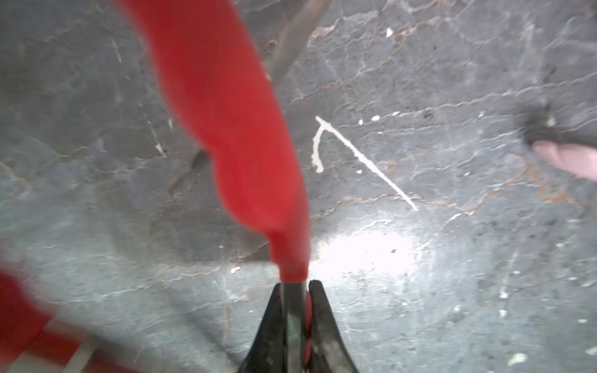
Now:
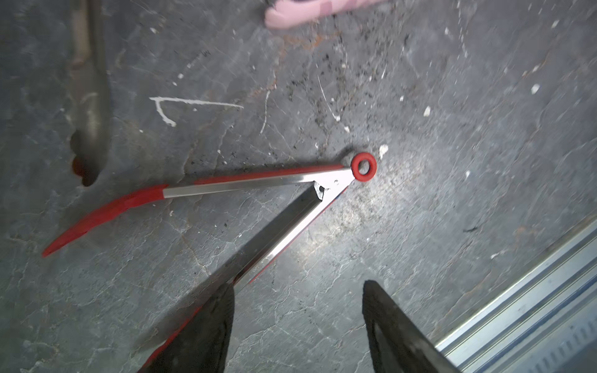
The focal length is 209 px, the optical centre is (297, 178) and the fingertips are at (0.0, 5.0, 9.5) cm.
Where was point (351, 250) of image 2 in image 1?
out of view
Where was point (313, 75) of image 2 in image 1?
[521, 232]
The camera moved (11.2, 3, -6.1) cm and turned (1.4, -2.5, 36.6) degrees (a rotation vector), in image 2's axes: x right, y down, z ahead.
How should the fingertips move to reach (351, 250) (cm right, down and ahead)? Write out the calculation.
In image 1: out of view, so can't triangulate
Depth ≈ 19.9 cm
Right of the camera ≈ 5.1 cm
Down from the camera ≈ 6.5 cm
From the fingertips = (right, down, depth) − fingertips = (5.1, 6.5, 19.9) − (0.0, 5.0, 9.5) = (5.1, 1.5, 10.4) cm
Would closing now pinch that exact spot? no
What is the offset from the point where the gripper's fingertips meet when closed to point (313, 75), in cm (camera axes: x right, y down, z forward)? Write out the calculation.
In image 1: (521, 232)
Lens distortion: small
With the camera's turn undone = (521, 232) rotated by (-1.4, 2.5, -36.6) degrees = (530, 85)
Disparity in x = 530 − 313 = 217 px
Pixels from centre = 530 − 297 = 233 px
Depth = (focal length × move right − pixels from centre × move ahead) / disparity = (209 × 11.2 − 233 × (-6.1)) / 217 = (2340.8 − (-1421.3)) / 217 = 3762.1 / 217 = 17.3 cm
Right of the camera ≈ 1.3 cm
Down from the camera ≈ -8.0 cm
From the fingertips = (right, down, depth) − fingertips = (1.3, -8.0, 17.3) − (0.0, 5.0, 9.5) = (1.3, -13.0, 7.8) cm
Would closing now pinch that exact spot? no
